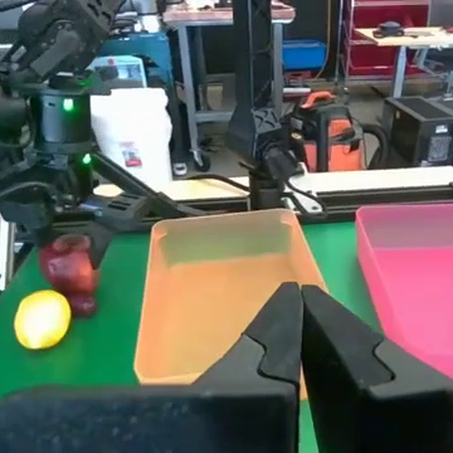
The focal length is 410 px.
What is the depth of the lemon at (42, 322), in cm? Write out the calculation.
Real span ≈ 5.9 cm
Endpoints: (42, 291), (42, 347)
Span in the image = 347 - 291 = 56 px
Distance from the camera = focal length · real span / span in the image = 410 · 5.9 / 56 = 43.2 cm
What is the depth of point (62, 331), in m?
0.438
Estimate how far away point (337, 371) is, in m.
0.070
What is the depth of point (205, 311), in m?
0.483
